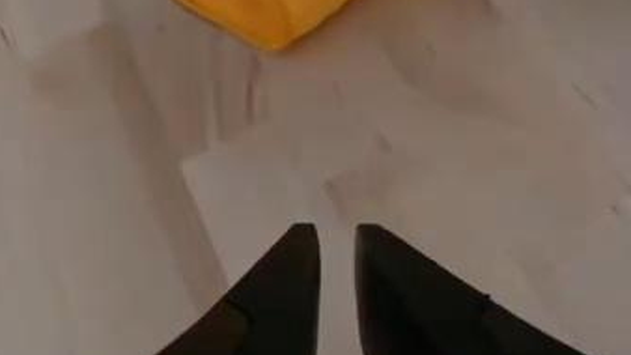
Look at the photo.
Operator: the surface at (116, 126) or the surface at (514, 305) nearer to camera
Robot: surface at (514, 305)
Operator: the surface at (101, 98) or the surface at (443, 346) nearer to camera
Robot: surface at (443, 346)
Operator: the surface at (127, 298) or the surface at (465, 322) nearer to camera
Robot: surface at (465, 322)
